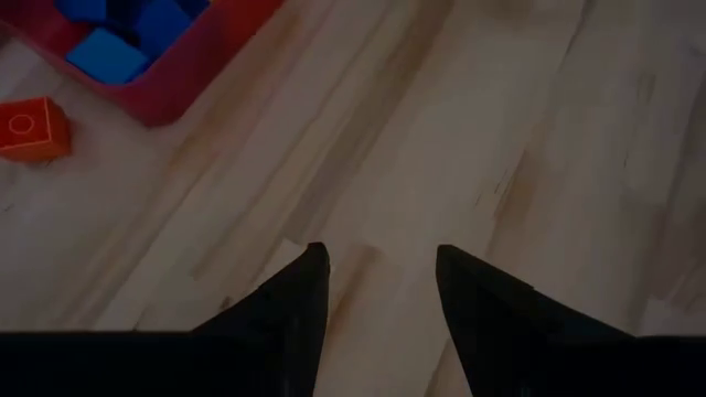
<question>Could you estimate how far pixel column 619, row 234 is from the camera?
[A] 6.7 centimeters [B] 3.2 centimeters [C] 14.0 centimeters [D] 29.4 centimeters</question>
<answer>D</answer>
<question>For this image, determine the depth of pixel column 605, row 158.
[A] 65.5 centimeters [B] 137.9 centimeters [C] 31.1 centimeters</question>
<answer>C</answer>
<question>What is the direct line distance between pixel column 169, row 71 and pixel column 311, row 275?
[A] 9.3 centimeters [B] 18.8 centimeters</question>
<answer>B</answer>
